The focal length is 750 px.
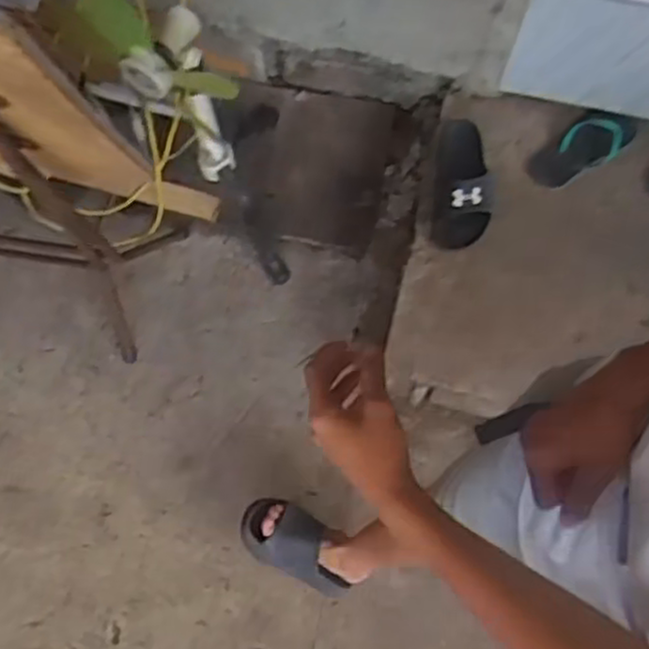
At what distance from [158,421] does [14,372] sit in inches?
14.49

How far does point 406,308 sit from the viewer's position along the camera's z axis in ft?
4.740

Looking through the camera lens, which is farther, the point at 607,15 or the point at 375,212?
the point at 375,212

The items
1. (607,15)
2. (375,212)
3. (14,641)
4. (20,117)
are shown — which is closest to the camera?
(20,117)

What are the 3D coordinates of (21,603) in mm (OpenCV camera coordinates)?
(-590, 543, 1456)

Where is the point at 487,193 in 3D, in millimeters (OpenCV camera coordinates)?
(320, -257, 1470)

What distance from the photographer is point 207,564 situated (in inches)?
57.88

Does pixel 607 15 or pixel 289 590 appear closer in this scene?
pixel 607 15

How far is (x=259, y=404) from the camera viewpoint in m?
1.551

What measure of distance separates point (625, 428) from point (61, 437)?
4.224 ft

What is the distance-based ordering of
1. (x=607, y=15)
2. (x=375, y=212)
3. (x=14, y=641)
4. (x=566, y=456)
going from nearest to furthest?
1. (x=566, y=456)
2. (x=607, y=15)
3. (x=14, y=641)
4. (x=375, y=212)

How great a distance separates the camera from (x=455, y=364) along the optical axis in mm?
1401

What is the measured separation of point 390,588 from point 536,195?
822 mm

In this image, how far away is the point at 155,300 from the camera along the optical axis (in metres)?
1.636

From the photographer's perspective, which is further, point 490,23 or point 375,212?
point 375,212

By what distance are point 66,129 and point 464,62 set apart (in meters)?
0.844

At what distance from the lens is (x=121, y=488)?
1535 mm

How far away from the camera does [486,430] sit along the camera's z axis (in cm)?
84.4

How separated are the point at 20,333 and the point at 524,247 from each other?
109.4cm

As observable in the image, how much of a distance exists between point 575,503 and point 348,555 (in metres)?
0.845

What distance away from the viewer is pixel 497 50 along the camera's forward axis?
1.393 meters

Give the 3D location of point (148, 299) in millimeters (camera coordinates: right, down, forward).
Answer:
(-384, -55, 1637)

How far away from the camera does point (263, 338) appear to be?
160.4 cm
